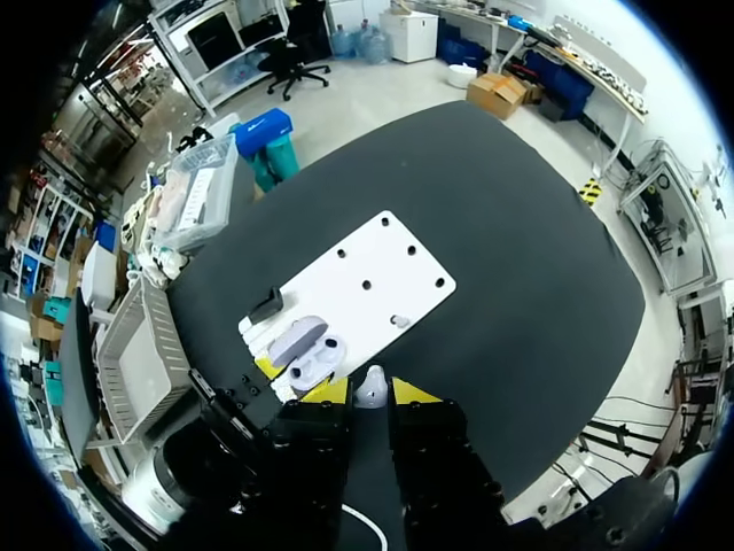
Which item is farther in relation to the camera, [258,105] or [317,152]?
[258,105]

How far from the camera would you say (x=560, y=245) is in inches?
13.06

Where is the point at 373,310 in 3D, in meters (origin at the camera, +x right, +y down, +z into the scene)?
(0.002, 0.030, 0.325)

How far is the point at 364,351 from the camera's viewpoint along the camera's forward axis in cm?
31.3

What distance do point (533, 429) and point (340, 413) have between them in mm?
362

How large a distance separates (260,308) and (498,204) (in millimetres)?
412

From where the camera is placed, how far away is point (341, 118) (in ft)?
4.83

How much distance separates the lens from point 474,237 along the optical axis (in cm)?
34.8

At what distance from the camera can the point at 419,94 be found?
59.43 inches

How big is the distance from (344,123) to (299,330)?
179.5cm

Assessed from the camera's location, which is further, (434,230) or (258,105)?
(258,105)

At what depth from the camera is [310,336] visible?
153 mm

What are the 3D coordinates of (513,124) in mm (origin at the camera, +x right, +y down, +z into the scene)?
(1118, -1298, 1348)

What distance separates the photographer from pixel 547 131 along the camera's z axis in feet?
4.33

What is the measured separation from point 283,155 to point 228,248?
99.1 cm

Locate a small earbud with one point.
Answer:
(369,385)

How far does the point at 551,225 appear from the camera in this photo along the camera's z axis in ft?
1.12

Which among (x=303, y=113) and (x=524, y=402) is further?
(x=303, y=113)
